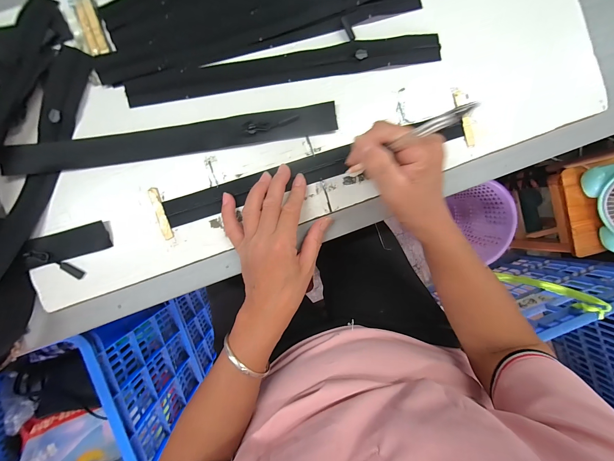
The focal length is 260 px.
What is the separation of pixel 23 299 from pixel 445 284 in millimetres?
468

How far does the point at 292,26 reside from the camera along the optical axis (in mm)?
296

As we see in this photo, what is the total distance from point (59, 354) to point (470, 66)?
3.148 ft

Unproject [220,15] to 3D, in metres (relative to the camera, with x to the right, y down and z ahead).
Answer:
(-0.094, -0.234, 0.288)

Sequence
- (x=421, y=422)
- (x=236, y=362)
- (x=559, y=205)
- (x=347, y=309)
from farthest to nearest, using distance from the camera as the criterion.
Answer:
(x=559, y=205)
(x=347, y=309)
(x=236, y=362)
(x=421, y=422)

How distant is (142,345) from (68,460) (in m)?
0.298

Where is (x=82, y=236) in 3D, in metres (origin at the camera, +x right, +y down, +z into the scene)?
(-0.244, 0.007, 0.287)

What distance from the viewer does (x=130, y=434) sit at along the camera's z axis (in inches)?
18.39

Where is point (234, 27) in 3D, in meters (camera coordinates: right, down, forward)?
(-0.080, -0.224, 0.291)

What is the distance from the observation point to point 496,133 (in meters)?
0.314

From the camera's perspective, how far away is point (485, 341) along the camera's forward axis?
30.5cm

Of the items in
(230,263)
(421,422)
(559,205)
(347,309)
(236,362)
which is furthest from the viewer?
(559,205)

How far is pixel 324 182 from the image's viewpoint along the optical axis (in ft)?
1.005

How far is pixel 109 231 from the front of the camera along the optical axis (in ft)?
0.952

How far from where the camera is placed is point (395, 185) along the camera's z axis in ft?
0.736

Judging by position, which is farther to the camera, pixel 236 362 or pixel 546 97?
pixel 546 97

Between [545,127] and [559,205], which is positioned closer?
[545,127]

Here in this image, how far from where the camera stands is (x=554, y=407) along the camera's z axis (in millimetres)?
219

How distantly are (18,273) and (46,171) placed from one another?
112mm

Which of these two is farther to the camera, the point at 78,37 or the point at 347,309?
the point at 347,309

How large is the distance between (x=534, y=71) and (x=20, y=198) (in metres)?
0.604

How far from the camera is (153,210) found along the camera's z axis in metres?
0.293

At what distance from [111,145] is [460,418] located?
437mm
